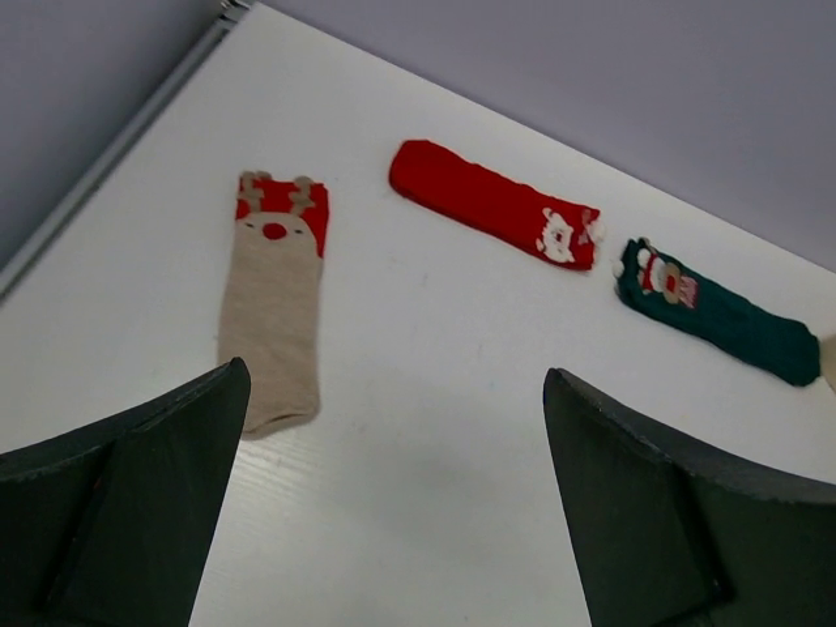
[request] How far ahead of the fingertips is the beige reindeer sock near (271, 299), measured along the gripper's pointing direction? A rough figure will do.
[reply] Around 20 centimetres.
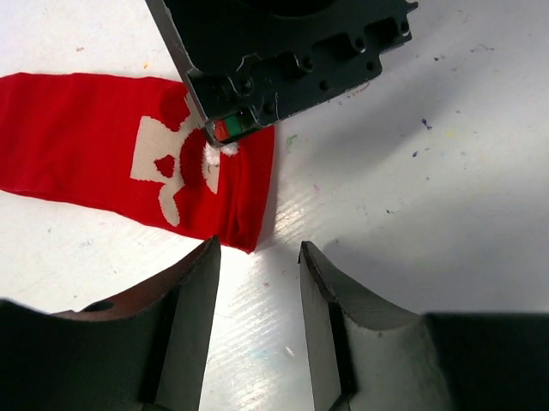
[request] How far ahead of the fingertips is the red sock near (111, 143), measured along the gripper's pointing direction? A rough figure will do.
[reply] Around 7 centimetres.
